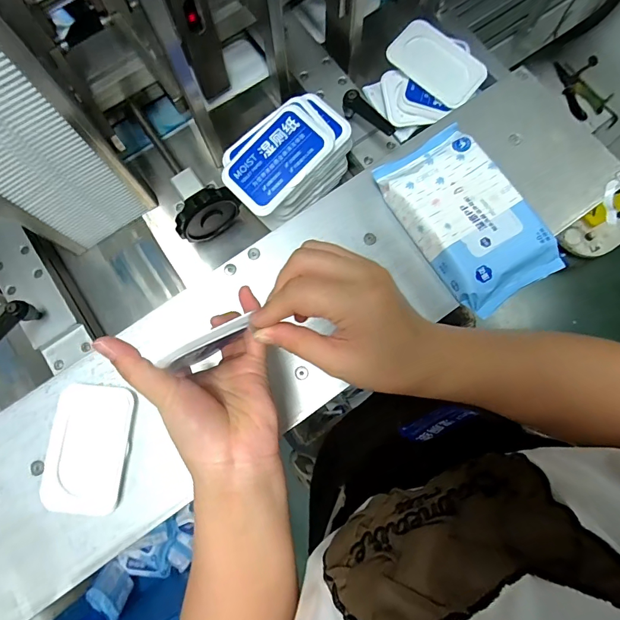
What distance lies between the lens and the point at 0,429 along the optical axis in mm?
393

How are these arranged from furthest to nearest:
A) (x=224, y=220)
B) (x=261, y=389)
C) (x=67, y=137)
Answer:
(x=224, y=220) > (x=67, y=137) > (x=261, y=389)

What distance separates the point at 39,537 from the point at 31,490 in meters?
0.042

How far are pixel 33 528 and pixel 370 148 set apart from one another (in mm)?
515

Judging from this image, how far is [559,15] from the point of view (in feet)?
2.404

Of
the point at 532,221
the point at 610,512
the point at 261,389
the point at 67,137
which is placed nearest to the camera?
the point at 610,512

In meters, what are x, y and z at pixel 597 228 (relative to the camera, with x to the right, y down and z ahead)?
(0.877, -0.249, 1.222)

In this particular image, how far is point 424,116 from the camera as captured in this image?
0.470 meters

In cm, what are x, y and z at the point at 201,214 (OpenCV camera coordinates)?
(-11.8, -10.4, 43.5)

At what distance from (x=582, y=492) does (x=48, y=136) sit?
45.1cm

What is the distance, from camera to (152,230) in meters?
0.494

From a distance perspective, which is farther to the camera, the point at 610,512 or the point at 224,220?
the point at 224,220

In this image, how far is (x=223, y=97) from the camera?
525mm

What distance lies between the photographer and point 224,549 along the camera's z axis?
25.5 centimetres

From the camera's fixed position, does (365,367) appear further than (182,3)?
No

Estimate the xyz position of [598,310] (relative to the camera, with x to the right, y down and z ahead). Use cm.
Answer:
(92.3, 0.1, 128.2)

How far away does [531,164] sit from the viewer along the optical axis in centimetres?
44.5

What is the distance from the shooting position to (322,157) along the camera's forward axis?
1.363ft

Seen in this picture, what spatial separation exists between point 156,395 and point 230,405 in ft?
0.157

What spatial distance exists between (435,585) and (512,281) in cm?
28.4

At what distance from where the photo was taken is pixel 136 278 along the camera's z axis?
18.74 inches

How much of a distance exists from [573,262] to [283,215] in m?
1.227

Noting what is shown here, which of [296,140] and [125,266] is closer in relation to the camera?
[296,140]
